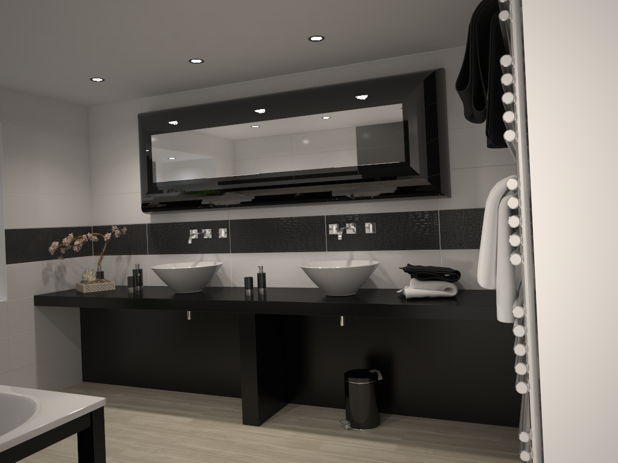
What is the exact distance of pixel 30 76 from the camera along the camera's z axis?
3.97 m

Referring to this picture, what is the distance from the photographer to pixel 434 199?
3.77m

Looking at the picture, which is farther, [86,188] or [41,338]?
[86,188]

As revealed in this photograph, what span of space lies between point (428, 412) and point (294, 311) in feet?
3.78

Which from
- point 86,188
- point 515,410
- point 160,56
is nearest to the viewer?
point 515,410

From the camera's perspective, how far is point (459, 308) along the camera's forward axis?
307 cm

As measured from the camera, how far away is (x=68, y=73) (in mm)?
3946

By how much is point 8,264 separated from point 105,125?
1513 mm

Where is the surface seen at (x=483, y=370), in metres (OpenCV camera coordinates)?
(1.13, 1.02, 3.47)

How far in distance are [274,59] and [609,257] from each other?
340cm

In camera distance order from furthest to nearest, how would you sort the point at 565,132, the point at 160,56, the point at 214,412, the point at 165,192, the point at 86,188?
the point at 86,188, the point at 165,192, the point at 214,412, the point at 160,56, the point at 565,132

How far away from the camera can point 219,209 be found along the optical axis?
4.38 metres

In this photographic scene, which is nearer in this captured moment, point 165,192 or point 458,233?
point 458,233

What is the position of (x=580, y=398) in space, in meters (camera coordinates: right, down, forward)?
(0.36, 0.25, 0.71)

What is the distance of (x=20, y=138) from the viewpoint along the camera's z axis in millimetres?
4367

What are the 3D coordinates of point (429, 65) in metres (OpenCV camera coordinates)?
(0.85, -1.05, 3.78)

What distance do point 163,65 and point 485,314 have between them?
2.74m

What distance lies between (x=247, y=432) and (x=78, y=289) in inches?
82.1

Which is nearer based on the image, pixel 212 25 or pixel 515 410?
pixel 212 25

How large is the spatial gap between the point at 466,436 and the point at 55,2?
3.37 m

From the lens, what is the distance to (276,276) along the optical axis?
4268mm

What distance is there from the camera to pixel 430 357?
3606mm

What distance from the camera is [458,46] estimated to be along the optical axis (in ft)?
12.1
